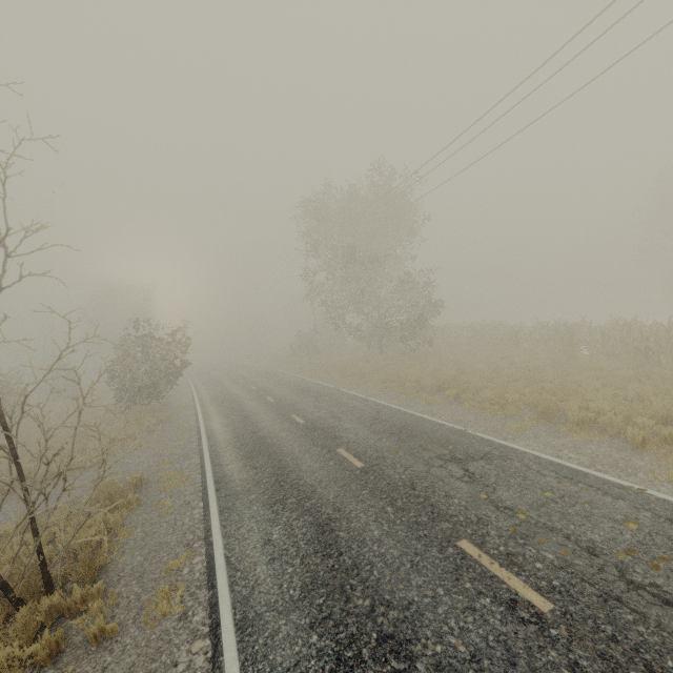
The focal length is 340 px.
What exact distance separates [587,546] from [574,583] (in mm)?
825

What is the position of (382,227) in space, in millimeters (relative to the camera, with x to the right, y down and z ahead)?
(3339, -7944, 24562)

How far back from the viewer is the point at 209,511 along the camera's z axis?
8031mm

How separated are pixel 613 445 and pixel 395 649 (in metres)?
7.43

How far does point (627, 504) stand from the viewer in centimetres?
578

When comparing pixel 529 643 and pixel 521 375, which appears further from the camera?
pixel 521 375

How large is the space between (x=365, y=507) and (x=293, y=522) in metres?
1.49

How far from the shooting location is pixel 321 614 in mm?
4625

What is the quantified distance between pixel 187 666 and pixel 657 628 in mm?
5647

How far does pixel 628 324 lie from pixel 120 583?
69.0 feet

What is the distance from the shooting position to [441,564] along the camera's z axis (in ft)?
16.6

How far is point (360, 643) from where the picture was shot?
4.12m

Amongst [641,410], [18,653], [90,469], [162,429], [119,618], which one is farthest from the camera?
[162,429]

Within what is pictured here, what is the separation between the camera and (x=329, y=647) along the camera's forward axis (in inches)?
163

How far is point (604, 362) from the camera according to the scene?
1398cm

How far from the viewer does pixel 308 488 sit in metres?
8.06

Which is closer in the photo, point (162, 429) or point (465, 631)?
point (465, 631)

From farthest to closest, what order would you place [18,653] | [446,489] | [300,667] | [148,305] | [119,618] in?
[148,305], [446,489], [119,618], [18,653], [300,667]

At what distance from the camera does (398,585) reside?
484cm

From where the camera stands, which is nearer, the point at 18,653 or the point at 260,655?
the point at 260,655

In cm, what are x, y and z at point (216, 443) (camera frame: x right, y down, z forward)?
(-462, 409, 1291)
